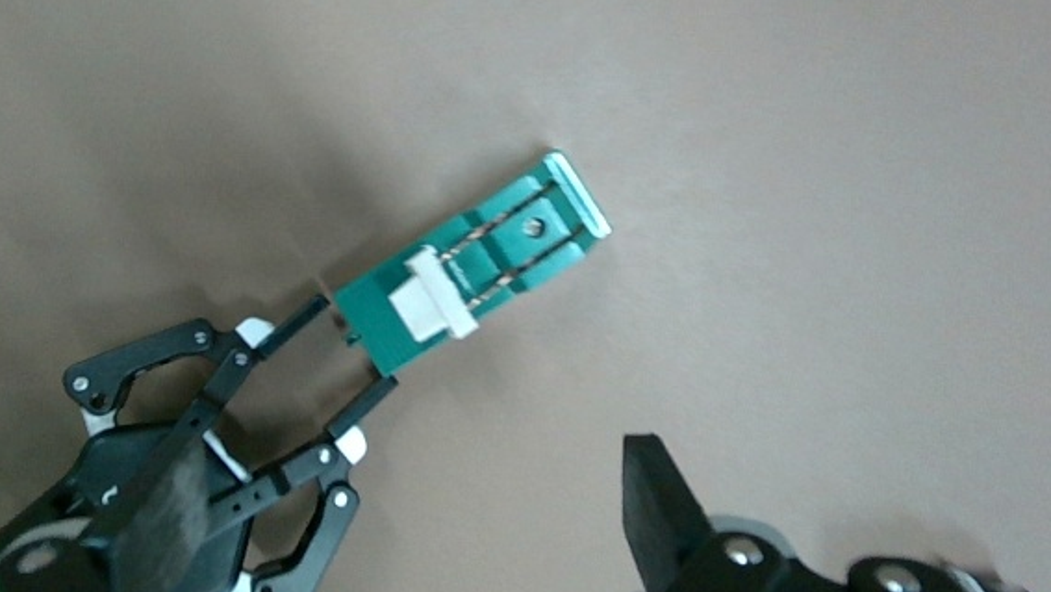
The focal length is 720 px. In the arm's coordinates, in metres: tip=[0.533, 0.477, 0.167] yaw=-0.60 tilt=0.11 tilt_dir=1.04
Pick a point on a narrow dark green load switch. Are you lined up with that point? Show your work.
Narrow dark green load switch: pixel (505, 247)
Spot straight below the gripper: (436, 335)
Gap right in the picture ≈ 0.029 m
Gap up in the picture ≈ 0.038 m
Picture right, in the arm's axes = (cos(yaw), sin(yaw)) = (cos(-0.60), sin(-0.60)) = (0.825, -0.565)
Picture up, in the arm's axes = (-sin(yaw), cos(yaw)) = (0.565, 0.825)
Move = gap right × picture right + gap up × picture up = 0.029 × (0.825, -0.565) + 0.038 × (0.565, 0.825) = (0.045, 0.015) m
Target = tip + move = (0.533, 0.477) + (0.045, 0.015) = (0.578, 0.492) m
Distance to move = √(0.045² + 0.015²) = 0.047 m
Lined up (within 0.02 m)? 0.047 ≥ 0.02, so no
